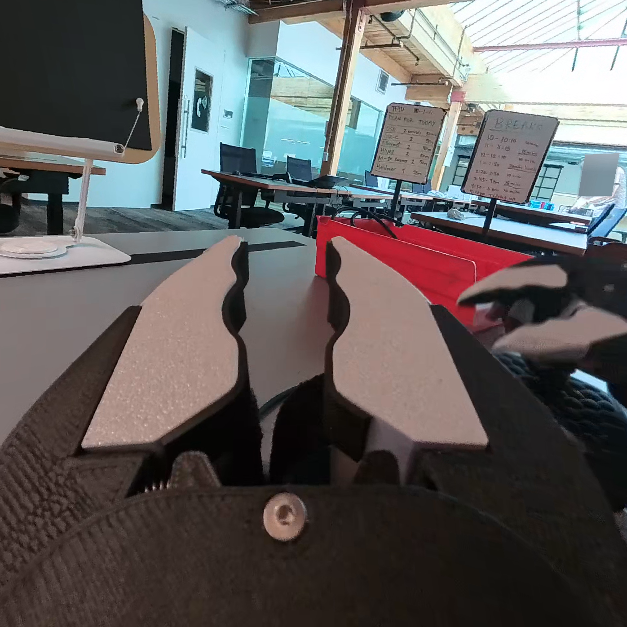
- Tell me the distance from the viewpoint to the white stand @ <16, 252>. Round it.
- 44 centimeters
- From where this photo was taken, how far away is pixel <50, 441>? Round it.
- 6 centimeters
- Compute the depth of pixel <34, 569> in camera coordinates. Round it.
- 5 centimeters
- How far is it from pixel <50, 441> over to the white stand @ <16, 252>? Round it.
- 53 centimeters
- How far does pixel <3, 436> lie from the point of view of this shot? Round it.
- 20 centimeters
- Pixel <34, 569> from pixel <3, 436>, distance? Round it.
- 22 centimeters
